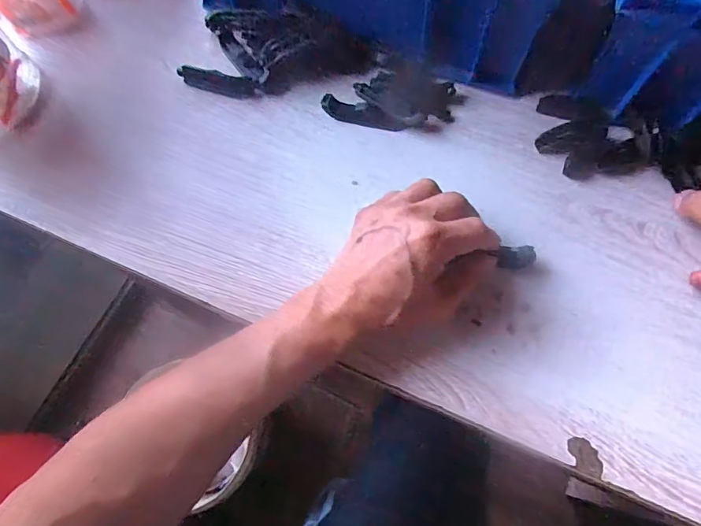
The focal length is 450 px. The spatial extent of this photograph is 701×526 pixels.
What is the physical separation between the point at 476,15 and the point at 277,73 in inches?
7.14

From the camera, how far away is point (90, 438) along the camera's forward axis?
272 millimetres

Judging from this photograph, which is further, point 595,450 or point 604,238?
point 604,238

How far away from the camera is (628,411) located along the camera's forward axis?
32.0cm

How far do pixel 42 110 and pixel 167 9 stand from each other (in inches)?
6.56

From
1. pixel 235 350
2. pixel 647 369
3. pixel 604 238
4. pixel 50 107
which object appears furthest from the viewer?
pixel 50 107

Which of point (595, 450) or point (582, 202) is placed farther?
point (582, 202)

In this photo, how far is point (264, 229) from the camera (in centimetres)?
39.2

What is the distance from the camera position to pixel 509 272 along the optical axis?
0.347 meters

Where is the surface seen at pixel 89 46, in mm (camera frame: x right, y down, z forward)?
(-273, -226, 468)

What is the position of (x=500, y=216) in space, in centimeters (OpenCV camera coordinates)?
(12.2, -3.8, 36.5)

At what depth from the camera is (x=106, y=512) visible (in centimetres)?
25.5

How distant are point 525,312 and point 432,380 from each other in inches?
3.52

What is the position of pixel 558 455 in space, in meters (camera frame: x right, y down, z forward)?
(0.142, 0.132, 0.307)

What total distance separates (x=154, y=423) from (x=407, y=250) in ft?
0.616

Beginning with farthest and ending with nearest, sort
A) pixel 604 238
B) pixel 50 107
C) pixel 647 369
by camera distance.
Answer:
pixel 50 107
pixel 604 238
pixel 647 369

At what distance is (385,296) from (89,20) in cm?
45.1

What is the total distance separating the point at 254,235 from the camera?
390mm

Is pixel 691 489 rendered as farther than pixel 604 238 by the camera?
No

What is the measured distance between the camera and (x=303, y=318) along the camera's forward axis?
29.5 centimetres

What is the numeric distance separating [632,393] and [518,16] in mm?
310

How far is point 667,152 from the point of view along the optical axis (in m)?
0.368

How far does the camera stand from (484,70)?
400 millimetres
